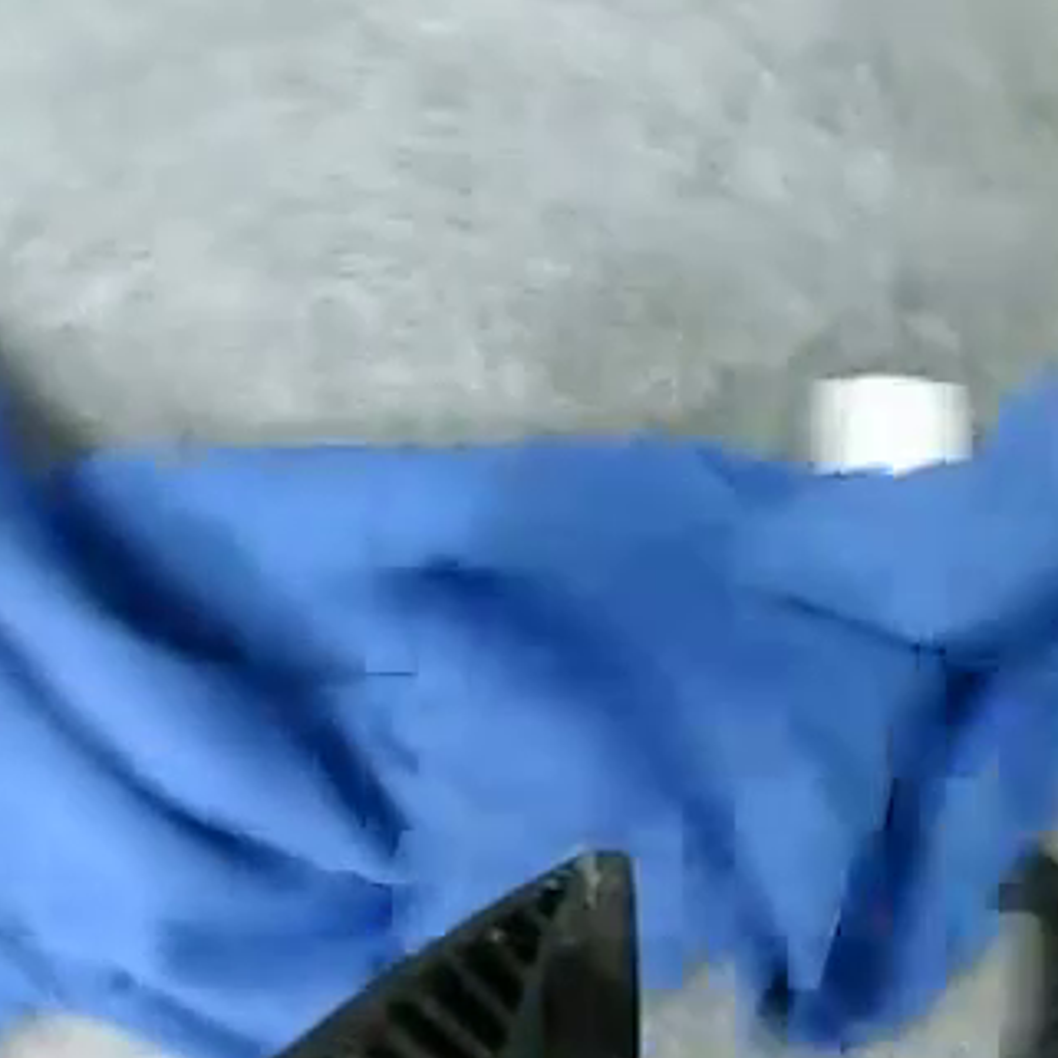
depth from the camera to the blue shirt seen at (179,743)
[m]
Close to 0.259 m.

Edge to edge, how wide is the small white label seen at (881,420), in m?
Probably around 0.017 m.

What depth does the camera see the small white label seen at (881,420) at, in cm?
27.3 cm or so.

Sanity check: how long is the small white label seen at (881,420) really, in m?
0.030 m or so.

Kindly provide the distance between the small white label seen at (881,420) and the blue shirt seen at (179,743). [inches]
About 5.4 in, straight-line.

